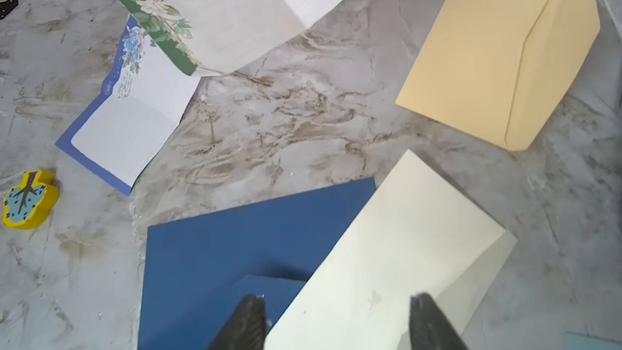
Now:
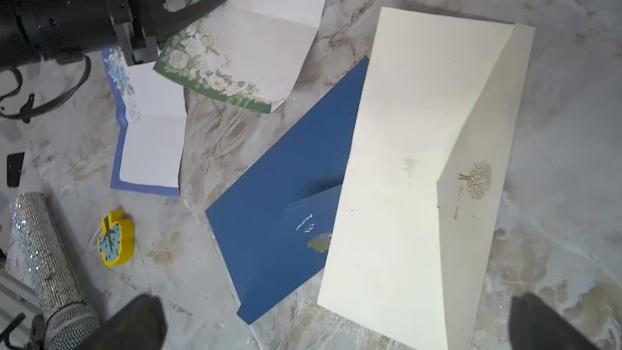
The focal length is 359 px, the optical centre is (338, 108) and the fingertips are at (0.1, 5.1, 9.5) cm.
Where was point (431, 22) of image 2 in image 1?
[441, 185]
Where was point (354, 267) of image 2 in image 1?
out of view
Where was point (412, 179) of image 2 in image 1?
[372, 312]
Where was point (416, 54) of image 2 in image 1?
[420, 204]
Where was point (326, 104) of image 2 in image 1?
[321, 197]
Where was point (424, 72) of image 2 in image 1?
[420, 223]
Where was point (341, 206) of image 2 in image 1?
[296, 303]
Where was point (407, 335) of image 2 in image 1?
out of view
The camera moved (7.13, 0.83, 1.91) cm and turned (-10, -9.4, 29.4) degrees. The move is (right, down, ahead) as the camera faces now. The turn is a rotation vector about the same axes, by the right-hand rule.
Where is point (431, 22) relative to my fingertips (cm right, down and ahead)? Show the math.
In image 1: (441, 185)
Lens distortion: small
With the camera's turn undone = (441, 185) rotated by (10, 9.4, -29.4) degrees = (515, 48)
Parallax in x = 515 - 431 = 84 px
Pixels from centre = 515 - 338 = 177 px
Depth = (focal length × move right - pixels from centre × move ahead) / parallax = (359 × 7.13 - 177 × 1.91) / 84 = (2559.67 - 338.07) / 84 = 2221.6 / 84 = 26.4 cm
Right of the camera ≈ 6.8 cm
Down from the camera ≈ -5.9 cm
Offset = (right, down, depth) - fingertips = (6.8, -5.9, 26.4) - (0.1, 5.1, 9.5) = (6.7, -11.0, 16.9) cm
Would closing now pinch that exact spot? no
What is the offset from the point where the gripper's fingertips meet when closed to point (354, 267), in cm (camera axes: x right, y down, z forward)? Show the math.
In image 1: out of view, so can't triangulate
Estimated depth ≈ 27.1 cm
Right of the camera ≈ 1.2 cm
Down from the camera ≈ 11.2 cm
Offset = (right, down, depth) - fingertips = (1.2, 11.2, 27.1) - (0.1, 5.1, 9.5) = (1.1, 6.1, 17.6) cm
Would closing now pinch that exact spot? no
